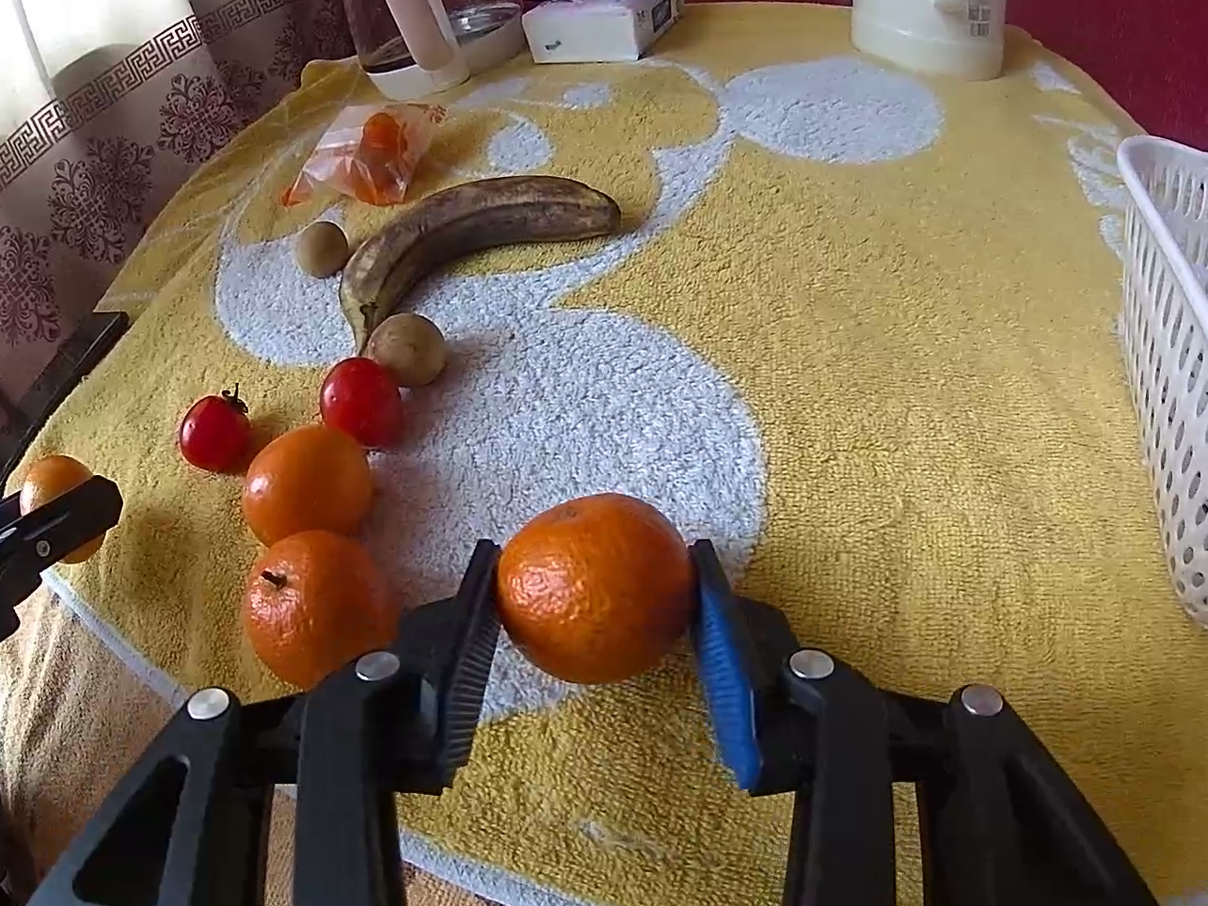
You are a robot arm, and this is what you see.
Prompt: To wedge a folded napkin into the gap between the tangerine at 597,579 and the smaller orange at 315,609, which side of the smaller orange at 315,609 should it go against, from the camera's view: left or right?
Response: right

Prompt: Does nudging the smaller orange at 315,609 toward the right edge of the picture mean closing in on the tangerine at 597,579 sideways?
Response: yes

